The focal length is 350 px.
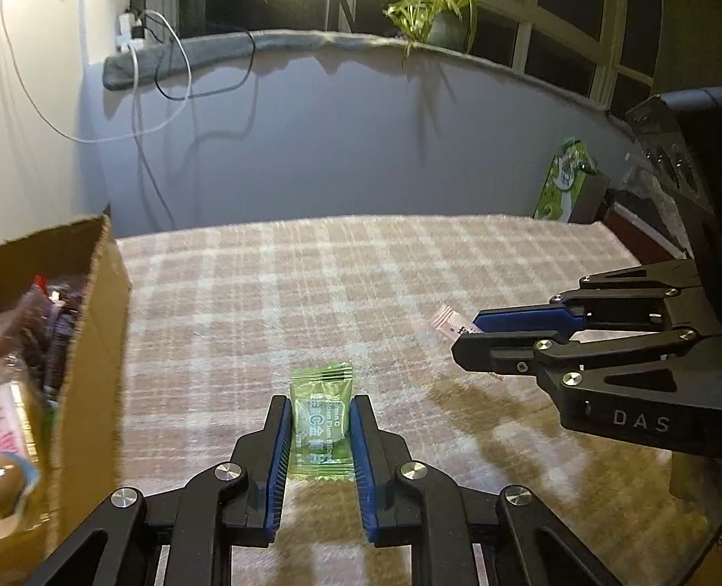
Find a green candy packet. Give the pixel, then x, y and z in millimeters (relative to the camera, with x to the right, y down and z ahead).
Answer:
(320, 422), at (-14, 47, 119)

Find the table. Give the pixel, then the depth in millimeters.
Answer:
(383,282), 268 millimeters

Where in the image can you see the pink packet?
(448,322)

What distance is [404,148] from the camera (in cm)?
72.7

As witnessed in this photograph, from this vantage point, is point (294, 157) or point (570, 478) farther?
point (294, 157)

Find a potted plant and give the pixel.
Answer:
(445,13)

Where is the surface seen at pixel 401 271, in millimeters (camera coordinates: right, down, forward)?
(33, -18, 281)

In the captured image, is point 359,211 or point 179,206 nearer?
point 179,206

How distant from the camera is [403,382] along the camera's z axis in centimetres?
20.0

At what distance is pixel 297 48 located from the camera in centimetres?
52.6

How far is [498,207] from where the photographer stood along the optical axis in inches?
35.48

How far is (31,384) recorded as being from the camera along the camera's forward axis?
116 mm

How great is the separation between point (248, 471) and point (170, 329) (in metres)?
0.162

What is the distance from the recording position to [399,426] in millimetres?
177

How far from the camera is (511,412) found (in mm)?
191

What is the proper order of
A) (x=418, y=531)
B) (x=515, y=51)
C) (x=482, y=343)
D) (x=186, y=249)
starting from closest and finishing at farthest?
(x=418, y=531) < (x=482, y=343) < (x=186, y=249) < (x=515, y=51)

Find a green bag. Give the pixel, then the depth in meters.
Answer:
(566, 181), 0.795 meters

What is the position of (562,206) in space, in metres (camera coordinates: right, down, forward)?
(0.570, -0.249, 0.830)

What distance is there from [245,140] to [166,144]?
0.538 ft

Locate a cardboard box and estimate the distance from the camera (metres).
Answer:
(95, 304), 0.142 metres

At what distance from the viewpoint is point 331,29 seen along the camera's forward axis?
728mm

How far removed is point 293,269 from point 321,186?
1.708 ft

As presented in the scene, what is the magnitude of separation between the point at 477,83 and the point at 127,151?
77.2 centimetres
